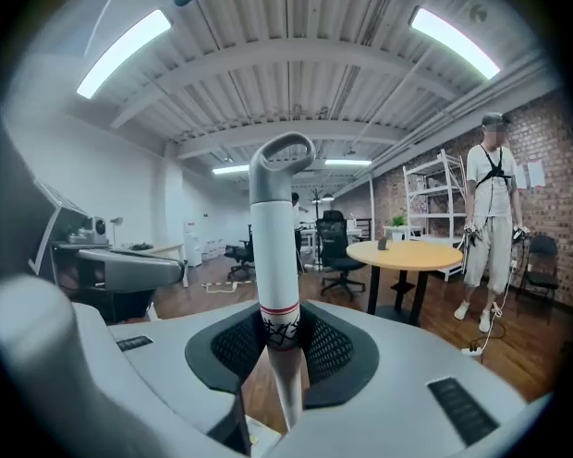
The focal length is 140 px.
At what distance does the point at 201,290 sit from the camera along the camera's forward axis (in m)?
3.090

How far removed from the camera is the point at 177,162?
4132mm

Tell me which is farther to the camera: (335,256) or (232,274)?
(232,274)

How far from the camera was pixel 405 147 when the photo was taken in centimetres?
370.6

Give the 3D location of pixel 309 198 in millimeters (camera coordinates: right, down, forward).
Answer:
(1328, -1815, 8028)

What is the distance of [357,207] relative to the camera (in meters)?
8.018

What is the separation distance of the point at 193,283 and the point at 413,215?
6.692m

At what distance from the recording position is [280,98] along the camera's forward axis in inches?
104.99

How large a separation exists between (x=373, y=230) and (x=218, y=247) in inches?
342.76

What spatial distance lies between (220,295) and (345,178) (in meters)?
8.403

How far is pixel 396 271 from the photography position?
3256mm

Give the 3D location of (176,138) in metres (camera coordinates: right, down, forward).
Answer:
(-3.777, -3.092, 3.497)

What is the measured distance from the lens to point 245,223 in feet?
34.149

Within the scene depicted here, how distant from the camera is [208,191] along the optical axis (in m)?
6.881

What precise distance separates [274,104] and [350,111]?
2172 millimetres

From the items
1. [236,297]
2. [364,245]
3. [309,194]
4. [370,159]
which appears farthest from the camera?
[309,194]

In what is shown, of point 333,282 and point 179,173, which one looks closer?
point 333,282
